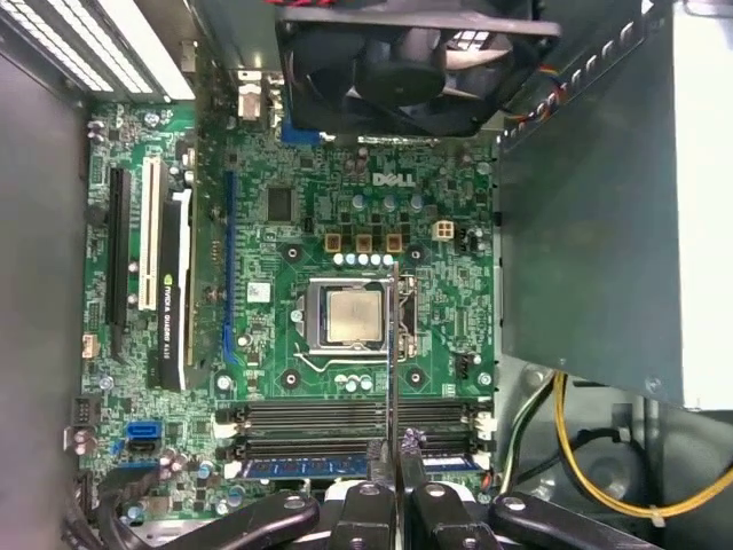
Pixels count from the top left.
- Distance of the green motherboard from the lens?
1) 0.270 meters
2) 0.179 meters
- 1) 0.270 meters
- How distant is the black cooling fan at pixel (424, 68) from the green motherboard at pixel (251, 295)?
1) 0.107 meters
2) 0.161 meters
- 2) 0.161 meters
